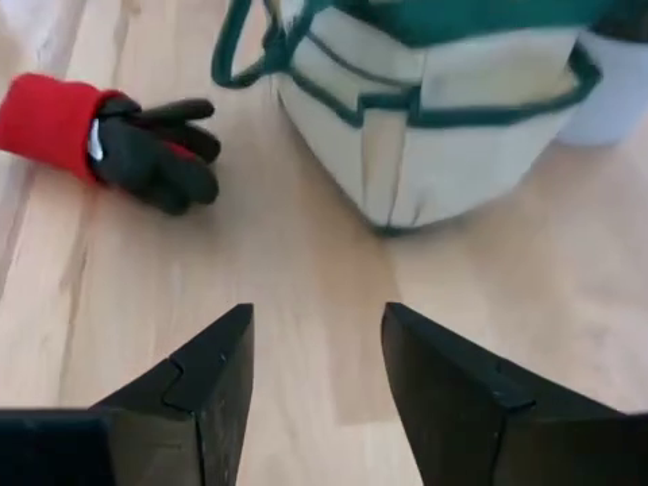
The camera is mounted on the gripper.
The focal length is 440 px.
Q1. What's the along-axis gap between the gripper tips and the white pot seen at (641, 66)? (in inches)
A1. 7.6

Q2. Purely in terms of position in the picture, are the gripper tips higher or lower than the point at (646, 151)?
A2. lower

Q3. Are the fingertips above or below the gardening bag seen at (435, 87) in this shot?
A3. below

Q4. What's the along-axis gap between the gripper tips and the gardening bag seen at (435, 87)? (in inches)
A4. 3.9

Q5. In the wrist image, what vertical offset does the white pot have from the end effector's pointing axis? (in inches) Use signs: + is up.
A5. +2.5

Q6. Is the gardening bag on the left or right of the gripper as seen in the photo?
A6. right

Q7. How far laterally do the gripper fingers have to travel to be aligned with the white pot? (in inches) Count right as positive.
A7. +8.5

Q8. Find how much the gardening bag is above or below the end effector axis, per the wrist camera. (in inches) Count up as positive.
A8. +2.1

